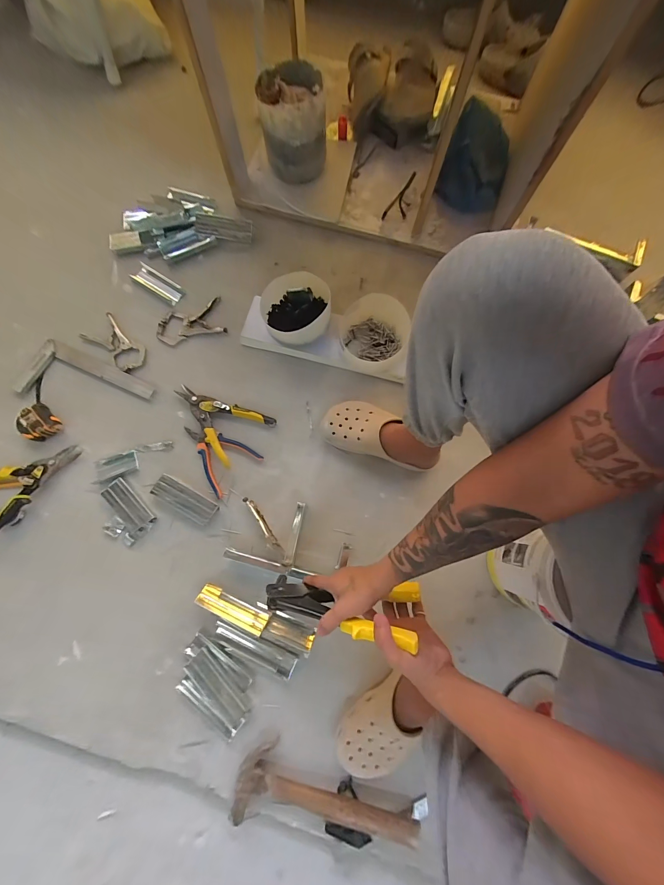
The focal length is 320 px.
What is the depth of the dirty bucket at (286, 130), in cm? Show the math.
Edge pixels: (286, 60), (303, 184)
Real size parallel to the image plane ≈ 29.5 cm
Size in pixels = √((303 - 286)² + (184 - 60)²) = 125 px
Depth = focal length · real size / size in pixels = 320 · 29.5 / 125 = 75.5 cm
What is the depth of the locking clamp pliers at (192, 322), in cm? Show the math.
Edge pixels: (162, 342), (224, 327)
Real size parallel to the image plane ≈ 15.5 cm
Size in pixels = √((224 - 162)² + (342 - 327)²) = 64 px
Depth = focal length · real size / size in pixels = 320 · 15.5 / 64 = 77.5 cm
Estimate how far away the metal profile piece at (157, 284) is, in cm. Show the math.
Edge pixels: (138, 271), (181, 299)
Real size parallel to the image plane ≈ 12.9 cm
Size in pixels = √((181 - 138)² + (299 - 271)²) = 51 px
Depth = focal length · real size / size in pixels = 320 · 12.9 / 51 = 80.9 cm
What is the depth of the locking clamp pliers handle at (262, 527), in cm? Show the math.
Edge pixels: (246, 497), (278, 550)
Real size parallel to the image plane ≈ 12.7 cm
Size in pixels = √((278 - 246)² + (550 - 497)²) = 62 px
Depth = focal length · real size / size in pixels = 320 · 12.7 / 62 = 65.5 cm
